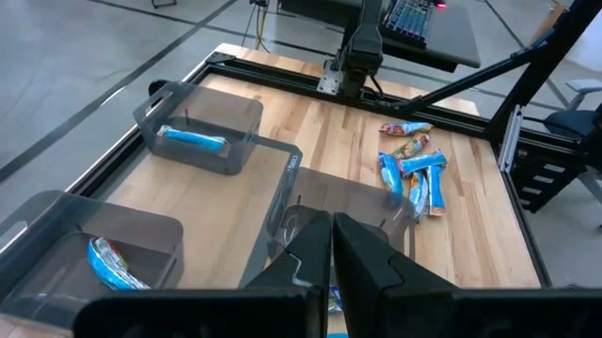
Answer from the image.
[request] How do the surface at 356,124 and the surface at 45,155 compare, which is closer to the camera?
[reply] The surface at 356,124.
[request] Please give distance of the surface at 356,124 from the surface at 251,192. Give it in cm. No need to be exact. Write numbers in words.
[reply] Thirty-two centimetres.
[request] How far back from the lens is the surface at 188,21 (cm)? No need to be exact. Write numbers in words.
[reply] Three hundred four centimetres.
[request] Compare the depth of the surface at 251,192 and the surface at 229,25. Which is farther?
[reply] The surface at 229,25.
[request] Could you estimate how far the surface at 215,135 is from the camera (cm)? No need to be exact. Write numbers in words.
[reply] Sixty-one centimetres.
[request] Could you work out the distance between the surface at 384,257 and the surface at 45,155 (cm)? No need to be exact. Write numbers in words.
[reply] Two hundred eleven centimetres.
